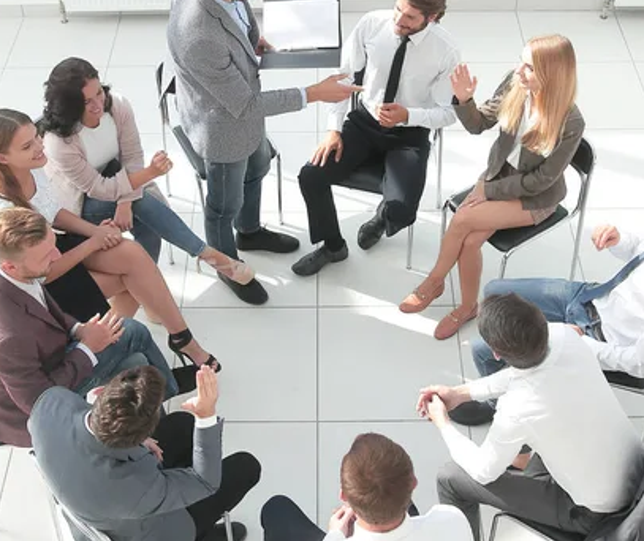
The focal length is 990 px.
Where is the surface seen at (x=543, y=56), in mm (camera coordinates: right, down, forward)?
(725, -700, 3264)

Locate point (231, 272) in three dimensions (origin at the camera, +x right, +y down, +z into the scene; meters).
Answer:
(-0.35, 0.01, 3.84)

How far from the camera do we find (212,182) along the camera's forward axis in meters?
3.72

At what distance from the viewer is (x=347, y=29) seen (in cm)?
546

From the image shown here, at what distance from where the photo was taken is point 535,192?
3.50 meters

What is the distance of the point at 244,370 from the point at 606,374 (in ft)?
4.40

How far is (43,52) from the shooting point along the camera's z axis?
5.37m

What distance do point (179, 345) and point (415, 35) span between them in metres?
1.45

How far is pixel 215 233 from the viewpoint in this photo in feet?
12.8

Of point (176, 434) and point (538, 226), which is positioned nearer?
point (176, 434)

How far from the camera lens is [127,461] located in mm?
2475

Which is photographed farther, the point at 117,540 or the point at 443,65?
the point at 443,65

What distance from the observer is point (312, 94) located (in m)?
3.65

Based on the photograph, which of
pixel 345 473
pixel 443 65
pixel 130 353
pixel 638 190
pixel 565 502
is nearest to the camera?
pixel 345 473

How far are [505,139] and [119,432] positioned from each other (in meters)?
1.83

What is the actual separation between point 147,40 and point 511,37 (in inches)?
78.0

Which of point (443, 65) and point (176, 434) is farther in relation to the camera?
point (443, 65)

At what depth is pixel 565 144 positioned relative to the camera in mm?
3388

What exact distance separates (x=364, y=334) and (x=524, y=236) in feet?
2.39

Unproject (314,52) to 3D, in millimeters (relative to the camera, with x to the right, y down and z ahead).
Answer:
(-29, -802, 3688)

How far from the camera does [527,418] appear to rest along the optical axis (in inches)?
99.3

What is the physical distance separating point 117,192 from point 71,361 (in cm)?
84

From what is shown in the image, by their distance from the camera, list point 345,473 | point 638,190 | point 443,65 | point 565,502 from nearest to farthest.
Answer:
point 345,473 < point 565,502 < point 443,65 < point 638,190
